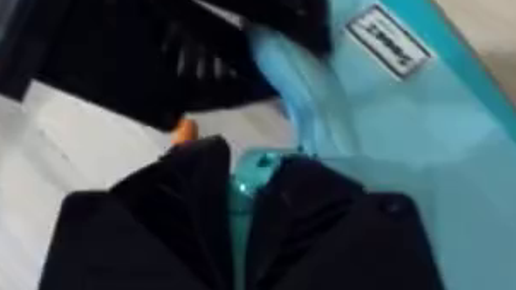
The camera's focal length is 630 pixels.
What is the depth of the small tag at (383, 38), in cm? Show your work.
Physical size ≈ 3.0 cm
Edges: (360, 16), (416, 68)
Size in pixels = √((416 − 360)² + (68 − 16)²) = 76 px
Distance from the camera = focal length × physical size ÷ size in pixels = 630 × 3.0 ÷ 76 = 24.9 cm
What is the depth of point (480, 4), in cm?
28.3
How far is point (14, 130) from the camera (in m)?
0.381
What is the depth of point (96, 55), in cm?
19.6
